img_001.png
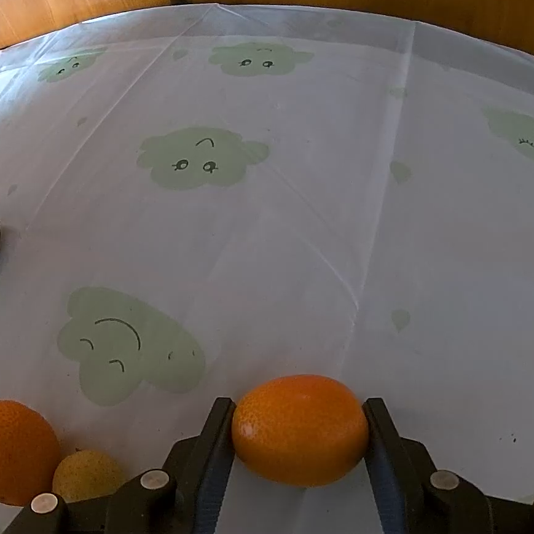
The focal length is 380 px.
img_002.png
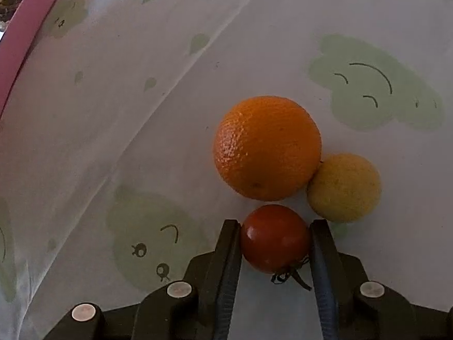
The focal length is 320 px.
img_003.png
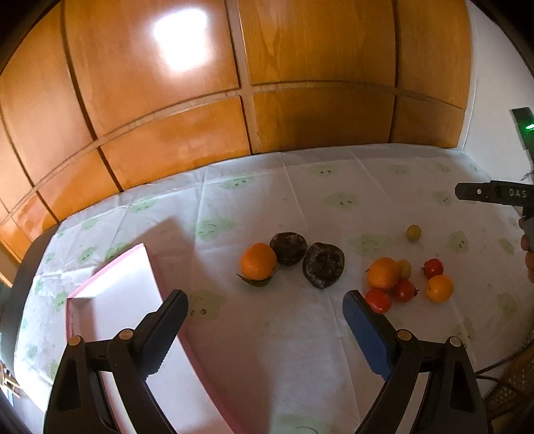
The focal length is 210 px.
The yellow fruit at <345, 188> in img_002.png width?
From the image, the width of the yellow fruit at <345, 188> in img_002.png is estimated at 1.0 inches.
